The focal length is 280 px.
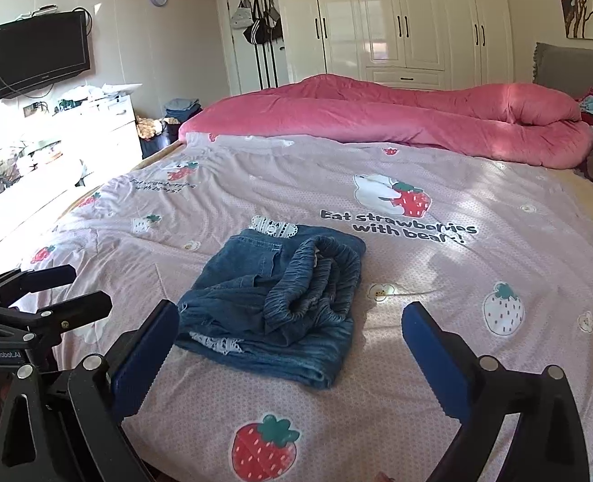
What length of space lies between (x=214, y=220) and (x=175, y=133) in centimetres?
167.1

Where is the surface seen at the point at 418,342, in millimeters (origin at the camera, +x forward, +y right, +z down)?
(92, 46, 38)

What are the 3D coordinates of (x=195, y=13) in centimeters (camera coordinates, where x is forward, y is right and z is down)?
(219.8, -112.9, -255.0)

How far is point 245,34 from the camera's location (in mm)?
2700

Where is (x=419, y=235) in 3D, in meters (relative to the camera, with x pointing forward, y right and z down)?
(0.393, 0.186, -0.007)

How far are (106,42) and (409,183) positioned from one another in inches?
92.51

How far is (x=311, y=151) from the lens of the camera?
71.1 centimetres

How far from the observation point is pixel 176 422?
207 millimetres

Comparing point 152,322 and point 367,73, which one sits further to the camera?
point 367,73

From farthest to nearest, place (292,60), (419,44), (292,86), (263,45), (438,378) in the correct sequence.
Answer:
(263,45) → (292,60) → (419,44) → (292,86) → (438,378)

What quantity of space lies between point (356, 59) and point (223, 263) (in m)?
2.708

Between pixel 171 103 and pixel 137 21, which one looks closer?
pixel 137 21

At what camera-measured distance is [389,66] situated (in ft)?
7.183

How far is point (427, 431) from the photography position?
0.553 ft

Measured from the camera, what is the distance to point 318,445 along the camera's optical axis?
18.0 centimetres

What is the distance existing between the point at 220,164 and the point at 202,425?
0.653m

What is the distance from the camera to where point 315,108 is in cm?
80.6

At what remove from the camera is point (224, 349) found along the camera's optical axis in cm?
25.1

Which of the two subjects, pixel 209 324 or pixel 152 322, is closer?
pixel 152 322

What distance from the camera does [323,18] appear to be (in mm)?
2030

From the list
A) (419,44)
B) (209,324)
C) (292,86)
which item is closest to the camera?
(209,324)

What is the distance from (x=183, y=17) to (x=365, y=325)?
3268 millimetres

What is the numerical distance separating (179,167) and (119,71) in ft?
5.730
